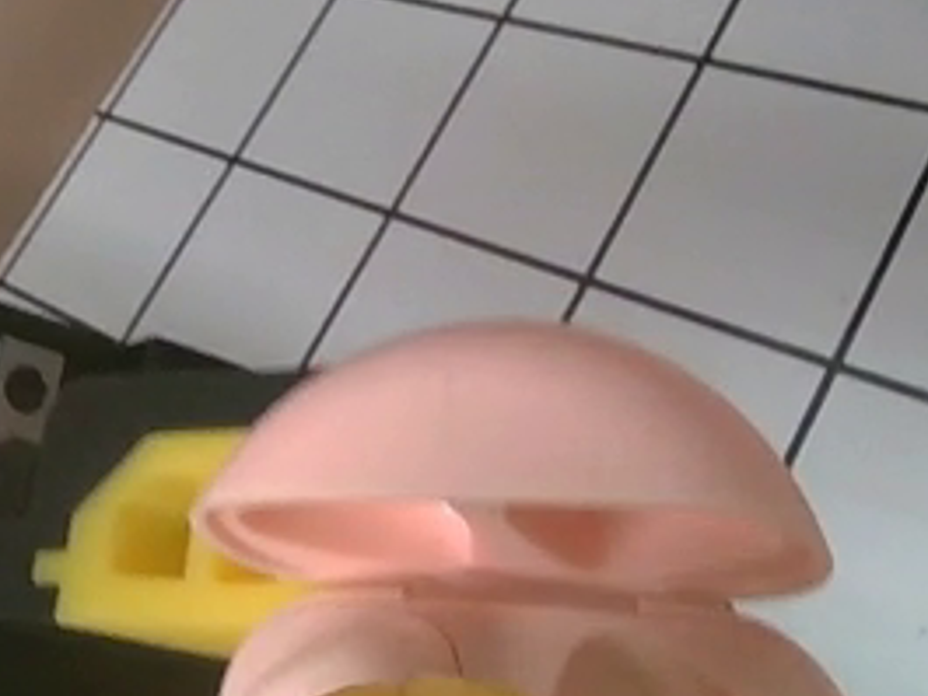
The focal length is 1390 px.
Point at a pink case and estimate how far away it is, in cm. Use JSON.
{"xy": [530, 508], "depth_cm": 9.9}
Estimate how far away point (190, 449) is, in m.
0.14
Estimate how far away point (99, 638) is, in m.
0.14
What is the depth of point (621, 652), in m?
0.10
